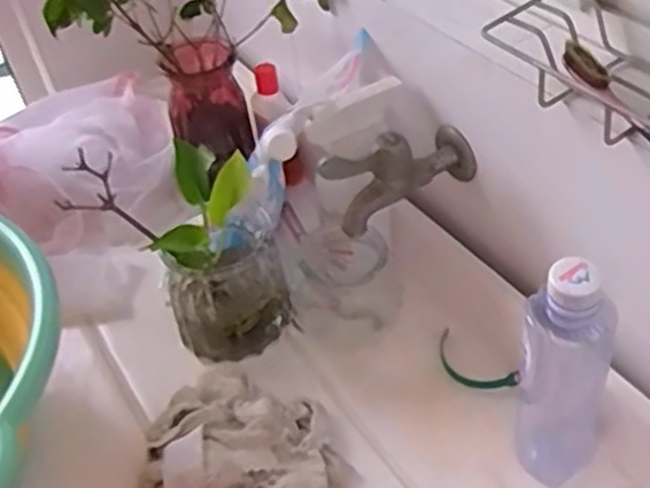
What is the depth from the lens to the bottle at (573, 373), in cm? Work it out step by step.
Opposite edges: (579, 257), (555, 487)
Physical size parallel to the image plane ≈ 15.1 cm
Size in the image = √((579 − 555)² + (487 − 257)²) = 231 px
Focal length ≈ 790 px
Depth = focal length × physical size / size in the image = 790 × 15.1 / 231 = 51.6 cm
